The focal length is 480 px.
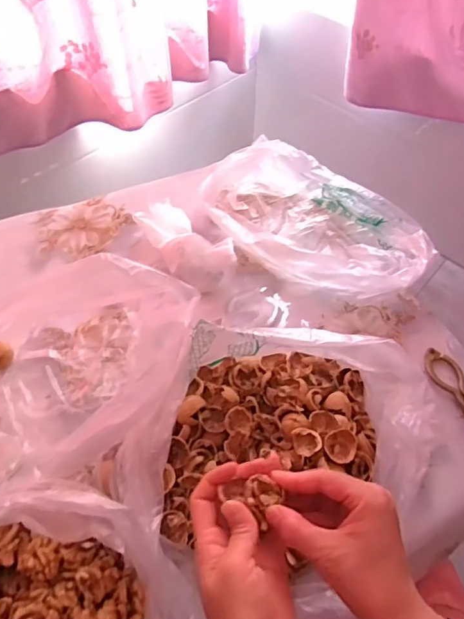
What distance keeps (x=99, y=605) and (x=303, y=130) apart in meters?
1.47

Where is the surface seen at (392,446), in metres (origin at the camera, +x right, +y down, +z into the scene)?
(0.145, 0.122, 0.438)

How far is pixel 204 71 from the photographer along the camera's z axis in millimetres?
1183

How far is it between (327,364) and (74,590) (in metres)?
0.32

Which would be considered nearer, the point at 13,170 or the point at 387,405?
the point at 387,405

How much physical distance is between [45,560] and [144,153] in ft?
4.24

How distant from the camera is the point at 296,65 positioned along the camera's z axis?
1.45 metres

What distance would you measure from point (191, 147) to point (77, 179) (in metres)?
0.38

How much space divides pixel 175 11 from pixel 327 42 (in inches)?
19.95

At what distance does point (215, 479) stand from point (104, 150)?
4.296 ft

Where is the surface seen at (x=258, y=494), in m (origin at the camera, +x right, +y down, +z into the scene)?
(0.022, 0.142, 0.388)

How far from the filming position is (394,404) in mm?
476

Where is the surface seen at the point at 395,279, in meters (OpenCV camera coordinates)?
(0.205, -0.038, 0.588)

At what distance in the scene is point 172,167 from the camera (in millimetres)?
1543

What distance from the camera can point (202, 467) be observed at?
0.50 m

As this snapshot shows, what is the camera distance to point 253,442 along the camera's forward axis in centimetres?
50.8

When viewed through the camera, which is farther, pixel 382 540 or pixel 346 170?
pixel 346 170

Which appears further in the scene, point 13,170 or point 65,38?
point 13,170

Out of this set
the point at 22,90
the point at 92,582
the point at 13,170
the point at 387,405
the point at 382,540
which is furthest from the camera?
the point at 13,170

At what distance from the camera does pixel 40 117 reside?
1.01 m

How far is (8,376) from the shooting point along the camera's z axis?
0.57 metres

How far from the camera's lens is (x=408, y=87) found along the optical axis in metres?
1.11

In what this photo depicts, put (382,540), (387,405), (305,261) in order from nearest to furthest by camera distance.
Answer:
(382,540) → (387,405) → (305,261)
